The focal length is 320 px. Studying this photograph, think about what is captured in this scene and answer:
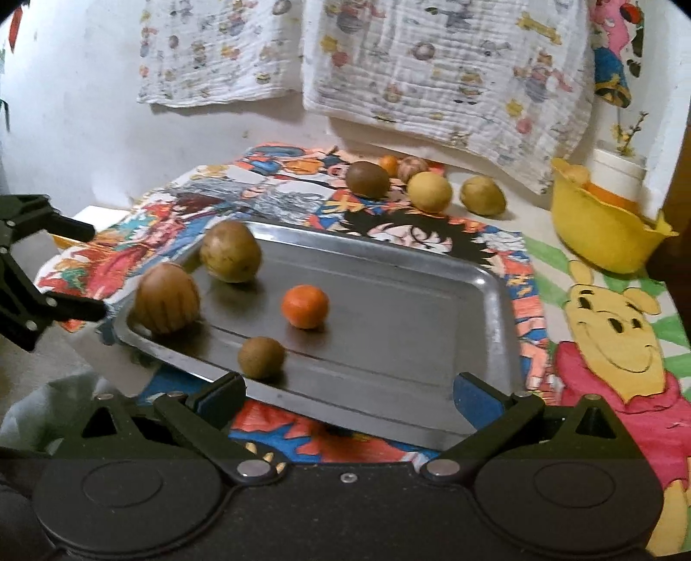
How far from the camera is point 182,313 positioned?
0.690 feet

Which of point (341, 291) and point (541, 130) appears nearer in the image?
point (341, 291)

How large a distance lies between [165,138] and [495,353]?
34.61 inches

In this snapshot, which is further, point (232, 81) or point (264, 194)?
point (232, 81)

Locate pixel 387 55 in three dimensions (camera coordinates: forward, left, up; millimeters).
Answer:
(401, -59, 381)

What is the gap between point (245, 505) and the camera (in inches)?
1.76

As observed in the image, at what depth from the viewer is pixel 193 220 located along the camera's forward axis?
35.3 cm

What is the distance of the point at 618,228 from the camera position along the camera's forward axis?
0.915 ft

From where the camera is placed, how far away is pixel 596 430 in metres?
0.065

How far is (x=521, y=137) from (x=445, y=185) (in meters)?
0.177

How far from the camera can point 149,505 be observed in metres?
0.039

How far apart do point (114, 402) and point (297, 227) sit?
287mm

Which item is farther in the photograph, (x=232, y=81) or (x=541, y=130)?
(x=232, y=81)

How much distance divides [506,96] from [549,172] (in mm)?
140

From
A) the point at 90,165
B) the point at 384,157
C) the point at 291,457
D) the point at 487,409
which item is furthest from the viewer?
the point at 90,165

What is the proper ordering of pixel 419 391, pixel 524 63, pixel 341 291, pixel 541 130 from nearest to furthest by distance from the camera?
pixel 419 391 → pixel 341 291 → pixel 524 63 → pixel 541 130

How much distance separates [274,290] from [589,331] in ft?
1.003

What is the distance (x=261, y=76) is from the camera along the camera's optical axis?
0.475m

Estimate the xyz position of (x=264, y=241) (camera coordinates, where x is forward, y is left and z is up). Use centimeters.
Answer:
(33.1, 9.0, 5.9)

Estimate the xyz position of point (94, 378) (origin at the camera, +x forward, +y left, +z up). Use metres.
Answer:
(0.179, 0.189, -0.060)

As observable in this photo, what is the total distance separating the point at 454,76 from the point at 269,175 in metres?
0.337

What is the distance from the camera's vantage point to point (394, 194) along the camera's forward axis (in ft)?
1.495

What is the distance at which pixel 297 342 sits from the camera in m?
0.230
